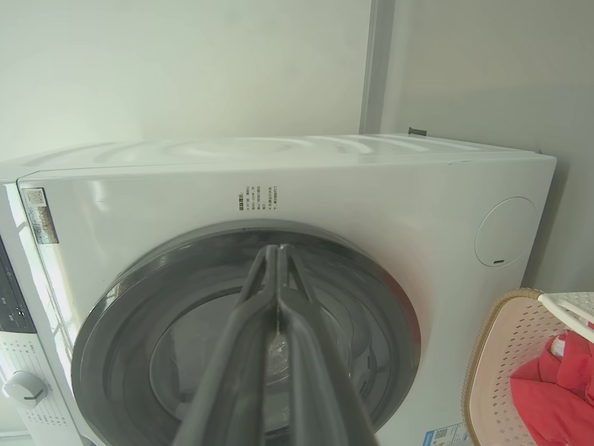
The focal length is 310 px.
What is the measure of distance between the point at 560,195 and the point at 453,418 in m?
0.452

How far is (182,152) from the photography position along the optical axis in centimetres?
50.5

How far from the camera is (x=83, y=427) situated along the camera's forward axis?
18.94 inches

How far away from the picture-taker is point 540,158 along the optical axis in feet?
1.444

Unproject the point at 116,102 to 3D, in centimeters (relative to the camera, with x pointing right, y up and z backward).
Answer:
(-51.4, 34.2, -87.8)

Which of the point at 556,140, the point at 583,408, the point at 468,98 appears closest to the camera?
the point at 583,408

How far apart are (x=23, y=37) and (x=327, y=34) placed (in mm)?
805

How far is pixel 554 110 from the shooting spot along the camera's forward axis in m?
0.471

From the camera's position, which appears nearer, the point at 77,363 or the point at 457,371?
the point at 77,363

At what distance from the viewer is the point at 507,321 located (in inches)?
16.37

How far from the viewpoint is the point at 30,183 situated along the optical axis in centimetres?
33.3

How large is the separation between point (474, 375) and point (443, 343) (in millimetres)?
63

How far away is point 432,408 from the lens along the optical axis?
554 mm

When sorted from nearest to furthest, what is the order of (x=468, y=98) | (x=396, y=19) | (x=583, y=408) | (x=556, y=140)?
1. (x=583, y=408)
2. (x=556, y=140)
3. (x=468, y=98)
4. (x=396, y=19)

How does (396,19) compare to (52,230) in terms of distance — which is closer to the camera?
(52,230)

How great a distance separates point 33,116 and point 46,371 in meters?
0.752

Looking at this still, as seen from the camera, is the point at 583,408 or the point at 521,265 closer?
the point at 583,408

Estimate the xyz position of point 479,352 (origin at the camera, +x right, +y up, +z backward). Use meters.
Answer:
(0.274, -0.194, -0.444)

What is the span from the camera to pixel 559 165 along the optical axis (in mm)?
464

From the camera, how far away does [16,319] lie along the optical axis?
0.421 m

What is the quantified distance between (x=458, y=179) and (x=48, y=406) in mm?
735

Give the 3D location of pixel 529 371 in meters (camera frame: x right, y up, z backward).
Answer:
(0.347, -0.220, -0.435)

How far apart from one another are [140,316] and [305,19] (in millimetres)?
886
